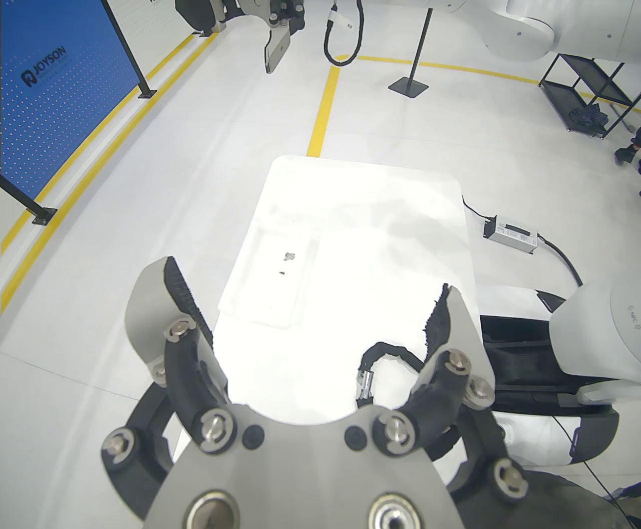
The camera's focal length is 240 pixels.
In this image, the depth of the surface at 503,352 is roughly 0.83 m.
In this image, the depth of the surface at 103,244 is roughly 1.41 m.
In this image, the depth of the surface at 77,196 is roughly 1.61 m.
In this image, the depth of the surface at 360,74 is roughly 2.29 m.
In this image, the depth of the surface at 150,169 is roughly 1.71 m.
